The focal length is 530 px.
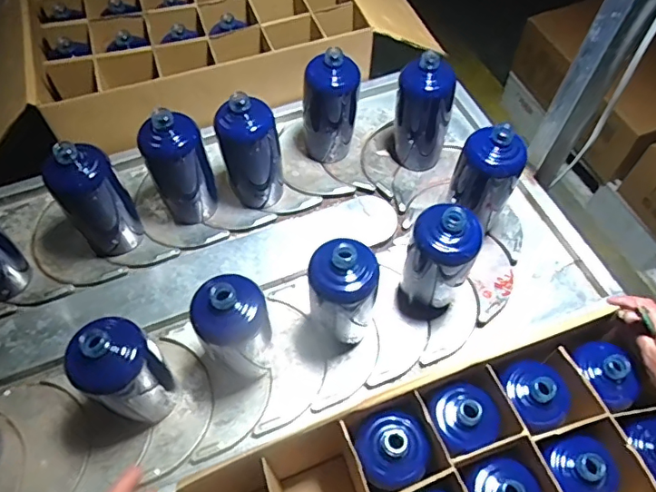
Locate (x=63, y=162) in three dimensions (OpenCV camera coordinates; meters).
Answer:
(-0.321, -0.102, 0.645)

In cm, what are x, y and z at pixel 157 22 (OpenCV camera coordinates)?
(-28.4, -37.2, 88.3)

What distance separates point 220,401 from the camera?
0.656m

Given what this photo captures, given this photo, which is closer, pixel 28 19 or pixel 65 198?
pixel 65 198

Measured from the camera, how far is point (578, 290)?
746mm

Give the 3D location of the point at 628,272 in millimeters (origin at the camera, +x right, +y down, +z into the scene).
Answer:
(934, 83, 1611)

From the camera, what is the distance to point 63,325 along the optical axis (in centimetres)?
70.5

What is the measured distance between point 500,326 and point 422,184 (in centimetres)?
26.2

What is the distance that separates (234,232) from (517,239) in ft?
1.382

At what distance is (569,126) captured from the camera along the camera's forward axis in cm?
82.0

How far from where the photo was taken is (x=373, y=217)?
0.797 meters

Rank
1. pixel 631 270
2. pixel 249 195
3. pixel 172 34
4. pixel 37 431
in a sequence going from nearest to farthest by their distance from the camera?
pixel 37 431 < pixel 249 195 < pixel 172 34 < pixel 631 270

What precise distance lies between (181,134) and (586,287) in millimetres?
603

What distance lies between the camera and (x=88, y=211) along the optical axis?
0.699 metres

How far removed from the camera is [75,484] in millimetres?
609

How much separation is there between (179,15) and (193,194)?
1.121ft

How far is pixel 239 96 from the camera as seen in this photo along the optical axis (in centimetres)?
67.3

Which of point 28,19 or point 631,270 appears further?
point 631,270

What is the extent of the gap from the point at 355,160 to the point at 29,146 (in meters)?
0.497

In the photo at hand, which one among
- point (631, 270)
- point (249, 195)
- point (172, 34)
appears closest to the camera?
point (249, 195)

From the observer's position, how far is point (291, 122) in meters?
0.889

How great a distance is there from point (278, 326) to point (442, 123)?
42.0cm
